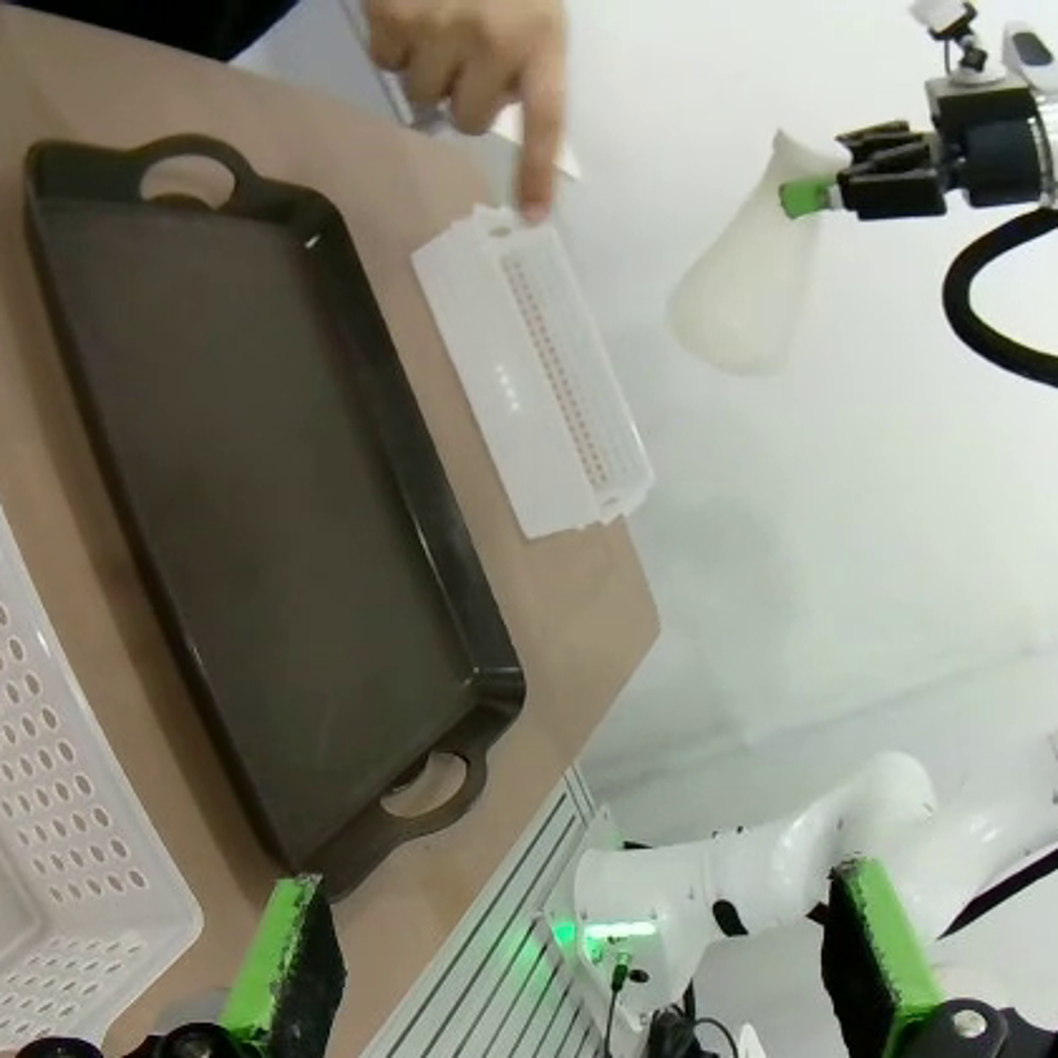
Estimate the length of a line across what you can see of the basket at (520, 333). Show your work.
Actual size ≈ 27.3 cm
Opposite edges: (472, 216), (596, 521)
Size in pixels = √((596 - 472)² + (521 - 216)²) = 329 px
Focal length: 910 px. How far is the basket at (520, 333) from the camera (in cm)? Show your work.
Distance from the camera = focal length × actual size / size in pixels = 910 × 27.3 / 329 = 75.5 cm
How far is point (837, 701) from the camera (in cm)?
180.2
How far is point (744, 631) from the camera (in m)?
1.781
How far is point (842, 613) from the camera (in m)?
1.728
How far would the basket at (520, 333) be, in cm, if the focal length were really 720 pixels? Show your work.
Distance from the camera = focal length × actual size / size in pixels = 720 × 27.3 / 329 = 59.7 cm
